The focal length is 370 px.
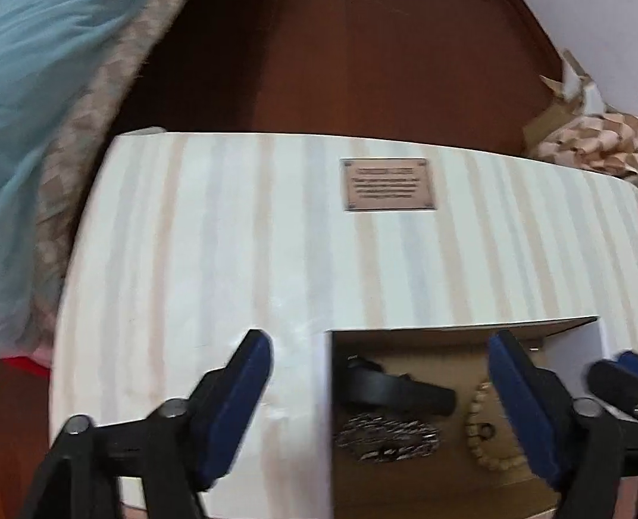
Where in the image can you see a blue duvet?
(18, 29)

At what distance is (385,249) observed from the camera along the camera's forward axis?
0.274 m

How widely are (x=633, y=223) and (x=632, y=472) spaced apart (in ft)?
1.175

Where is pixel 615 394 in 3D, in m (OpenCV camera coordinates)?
(0.129, 0.065, 0.116)

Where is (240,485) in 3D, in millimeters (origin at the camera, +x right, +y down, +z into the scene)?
(-60, 156, 215)

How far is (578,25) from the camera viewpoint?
769 millimetres

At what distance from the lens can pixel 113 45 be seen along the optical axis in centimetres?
35.8

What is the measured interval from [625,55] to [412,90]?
25.38 inches

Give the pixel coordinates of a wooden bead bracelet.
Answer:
(474, 419)

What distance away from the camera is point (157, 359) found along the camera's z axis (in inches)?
9.63

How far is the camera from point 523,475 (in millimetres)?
209

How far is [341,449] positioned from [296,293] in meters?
0.114

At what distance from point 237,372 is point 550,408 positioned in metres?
0.083

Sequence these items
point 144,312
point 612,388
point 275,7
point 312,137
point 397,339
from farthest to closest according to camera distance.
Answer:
1. point 275,7
2. point 312,137
3. point 144,312
4. point 397,339
5. point 612,388

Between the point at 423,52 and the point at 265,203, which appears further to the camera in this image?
the point at 423,52

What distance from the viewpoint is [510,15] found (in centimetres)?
111.5

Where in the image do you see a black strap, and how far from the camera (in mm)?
(399, 387), 191 mm

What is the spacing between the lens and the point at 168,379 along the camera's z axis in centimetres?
24.0

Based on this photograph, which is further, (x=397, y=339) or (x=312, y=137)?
(x=312, y=137)

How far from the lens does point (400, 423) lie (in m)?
0.225

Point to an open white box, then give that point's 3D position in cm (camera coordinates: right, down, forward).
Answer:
[325,404], at (0.1, 7.1, 17.0)
